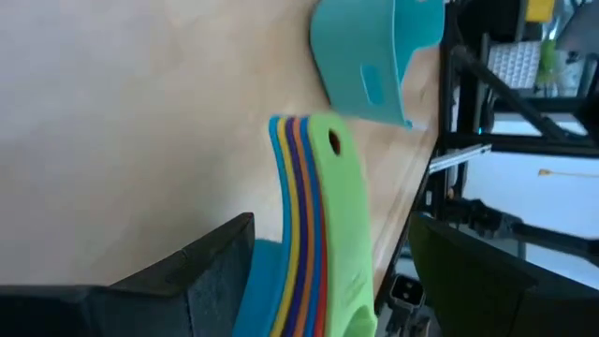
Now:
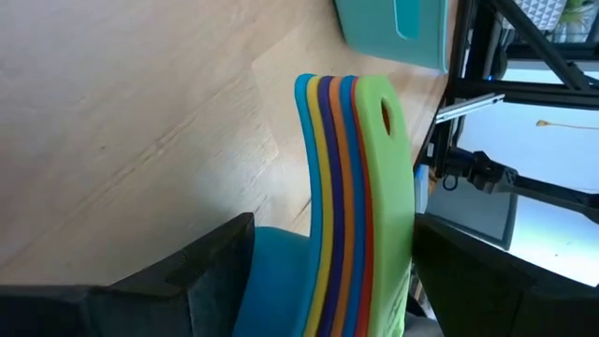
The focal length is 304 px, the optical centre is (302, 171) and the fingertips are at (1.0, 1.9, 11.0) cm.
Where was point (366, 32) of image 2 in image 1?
[346, 101]
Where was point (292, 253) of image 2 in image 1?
[272, 258]
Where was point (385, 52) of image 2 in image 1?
[361, 115]
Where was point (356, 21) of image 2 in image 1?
[338, 93]
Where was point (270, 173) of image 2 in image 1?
[273, 209]
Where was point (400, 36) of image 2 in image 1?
[370, 103]
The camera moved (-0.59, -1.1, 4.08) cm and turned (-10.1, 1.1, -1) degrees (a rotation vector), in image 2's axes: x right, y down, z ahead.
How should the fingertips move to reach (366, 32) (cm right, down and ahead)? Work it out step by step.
In image 1: (346, 101)
Lens distortion: small
With the camera's turn undone = (346, 101) rotated by (10.1, -1.1, 1) degrees = (344, 43)
Parallax in x = 344 - 366 = -22 px
Pixels from centre = 344 - 302 = 42 px
Depth = (focal length · move right - pixels from centre · move ahead) / parallax = (304 · (-0.59) - 42 · 4.08) / (-22) = (-179.36 - 171.36) / (-22) = -350.72 / (-22) = 15.9 cm
Right of the camera = (x - centre x) · depth / focal length = (366 - 302) · 15.9 / 304 = 3.3 cm
Down from the camera = (y - centre y) · depth / focal length = (32 - 171) · 15.9 / 304 = -7.3 cm
From the fingertips = (right, down, depth) - fingertips = (3.3, -7.3, 15.9) - (1.0, 1.9, 11.0) = (2.3, -9.2, 4.9) cm
Between the fingers? no
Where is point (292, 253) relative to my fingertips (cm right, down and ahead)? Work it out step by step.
In image 1: (272, 258)
Lens distortion: small
With the camera's turn undone = (272, 258) rotated by (10.1, -1.1, 1) degrees = (266, 202)
Parallax in y = 202 - 253 = -51 px
Pixels from centre = 202 - 171 = 31 px
Depth = (focal length · move down - pixels from centre · move ahead) / parallax = (304 · (-1.1) - 31 · 4.08) / (-51) = (-334.4 - 126.48) / (-51) = -460.88 / (-51) = 9.0 cm
Right of the camera = (x - centre x) · depth / focal length = (292 - 302) · 9.0 / 304 = -0.3 cm
Down from the camera = (y - centre y) · depth / focal length = (253 - 171) · 9.0 / 304 = 2.4 cm
From the fingertips = (right, down, depth) - fingertips = (-0.3, 2.4, 9.0) - (1.0, 1.9, 11.0) = (-1.3, 0.5, -2.0) cm
Between the fingers? yes
